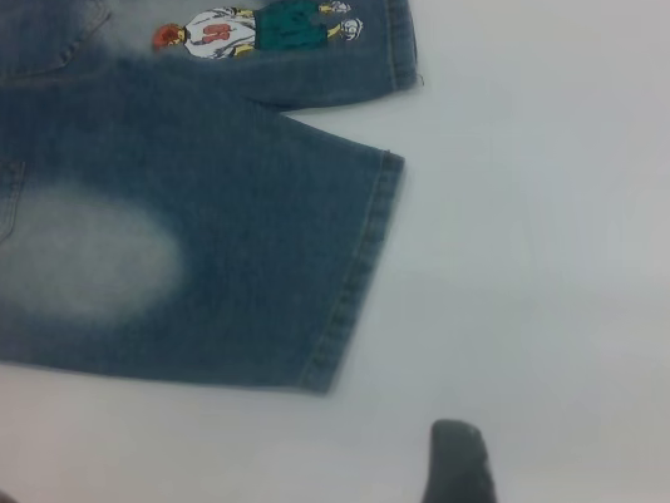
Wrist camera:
(1) camera to the surface at column 237, row 307 distance pls
In cm, please. Format: JSON
Solution: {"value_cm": 47.8}
(2) Judging by depth only, is the surface at column 188, row 413 nearer to the viewer than the surface at column 301, row 131? Format: JSON
Solution: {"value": true}
(3) What's the z-distance of the surface at column 35, row 213 from the camera in cm? Format: JSON
Solution: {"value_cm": 54.1}
(4) For this image, determine the depth of the surface at column 348, row 379. In cm, please. Format: JSON
Solution: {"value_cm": 44.1}
(5) please estimate depth for the surface at column 432, row 235
In cm, please. Format: JSON
Solution: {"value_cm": 48.8}
(6) How far from the camera would you say the surface at column 79, row 478 is in cm? Format: JSON
Solution: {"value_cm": 42.9}
(7) Tell me how far it is between the surface at column 348, row 379 and the surface at column 432, row 235. In cm, please. Format: JSON
Solution: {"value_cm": 11.1}
